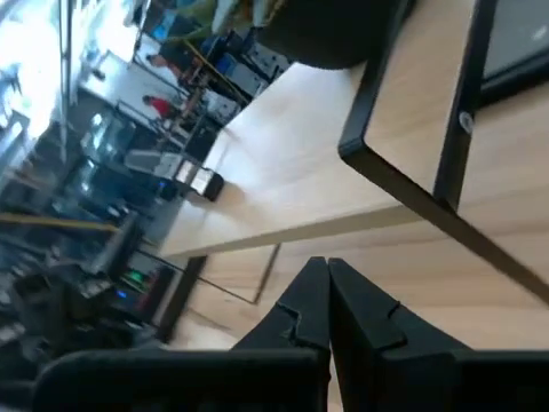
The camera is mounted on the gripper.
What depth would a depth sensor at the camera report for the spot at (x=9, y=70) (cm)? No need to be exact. 259 cm, roughly.
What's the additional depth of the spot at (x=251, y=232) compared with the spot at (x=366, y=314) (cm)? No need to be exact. Estimated 16 cm.
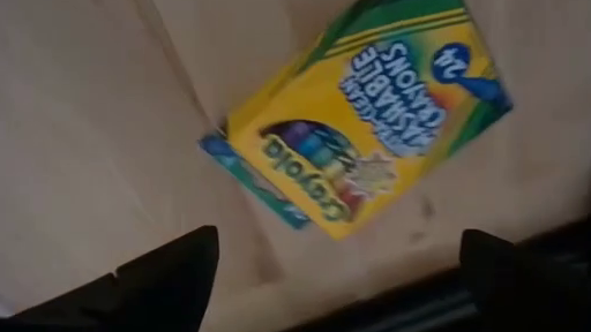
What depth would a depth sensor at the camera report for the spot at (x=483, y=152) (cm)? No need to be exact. 19 cm, roughly.
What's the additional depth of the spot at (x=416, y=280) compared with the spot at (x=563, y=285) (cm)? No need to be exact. Estimated 15 cm.
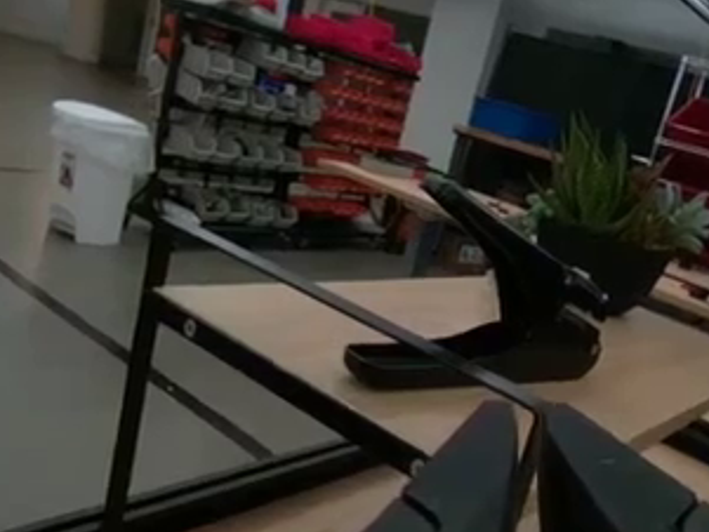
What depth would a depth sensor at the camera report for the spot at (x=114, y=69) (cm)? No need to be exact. 482 cm, roughly.
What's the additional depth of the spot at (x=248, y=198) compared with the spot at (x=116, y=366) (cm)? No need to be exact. Estimated 189 cm.
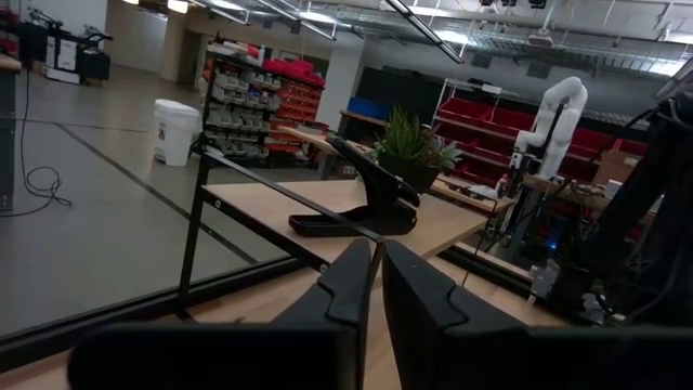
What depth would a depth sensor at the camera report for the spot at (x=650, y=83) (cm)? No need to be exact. 371 cm, roughly.
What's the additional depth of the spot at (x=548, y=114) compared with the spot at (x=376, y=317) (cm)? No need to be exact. Estimated 172 cm.
